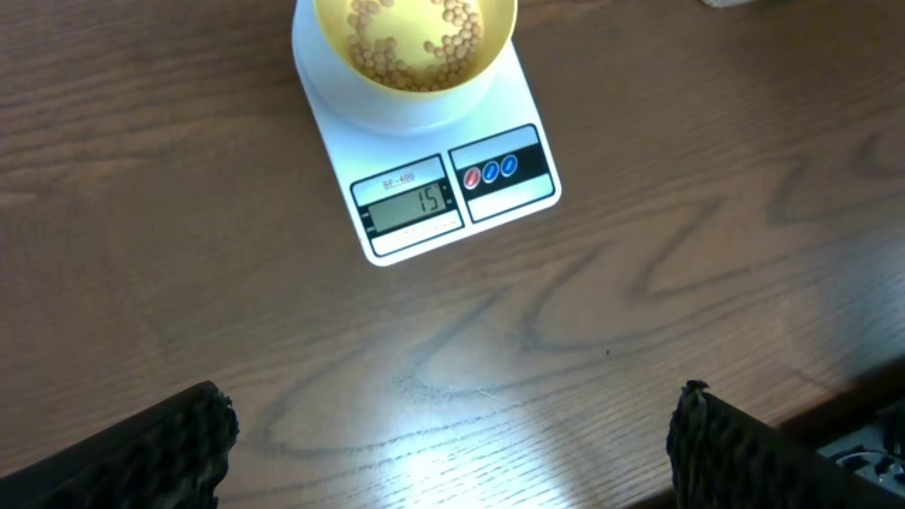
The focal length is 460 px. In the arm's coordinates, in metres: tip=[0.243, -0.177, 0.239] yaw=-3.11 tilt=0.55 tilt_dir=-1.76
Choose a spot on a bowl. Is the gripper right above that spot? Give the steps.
Bowl: pixel (410, 21)
Spot straight below the gripper: (409, 324)
Error right in the image ≈ -0.005 m
Error up in the image ≈ 0.203 m
Image right, in the arm's axes = (cos(yaw), sin(yaw)) = (cos(-3.11), sin(-3.11)) = (-1.000, -0.032)
Image up, in the arm's axes = (-sin(yaw), cos(yaw)) = (0.032, -1.000)
Move = error right · image right + error up · image up = -0.005 · (-1.000, -0.032) + 0.203 · (0.032, -1.000) = (0.011, -0.203) m
Goal = tip + move = (0.243, -0.177) + (0.011, -0.203) = (0.254, -0.380) m
Length of the move = √(0.011² + (-0.203)²) = 0.203 m
Lined up (within 0.02 m)? 0.203 ≥ 0.02, so no
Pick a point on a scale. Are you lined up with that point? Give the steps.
Scale: pixel (444, 168)
Spot straight below the gripper: (409, 324)
Error right in the image ≈ 0.022 m
Error up in the image ≈ 0.111 m
Image right, in the arm's axes = (cos(yaw), sin(yaw)) = (cos(-3.11), sin(-3.11)) = (-1.000, -0.032)
Image up, in the arm's axes = (-sin(yaw), cos(yaw)) = (0.032, -1.000)
Move = error right · image right + error up · image up = 0.022 · (-1.000, -0.032) + 0.111 · (0.032, -1.000) = (-0.018, -0.112) m
Goal = tip + move = (0.243, -0.177) + (-0.018, -0.112) = (0.225, -0.289) m
Length of the move = √((-0.018)² + (-0.112)²) = 0.113 m
Lined up (within 0.02 m)? 0.113 ≥ 0.02, so no
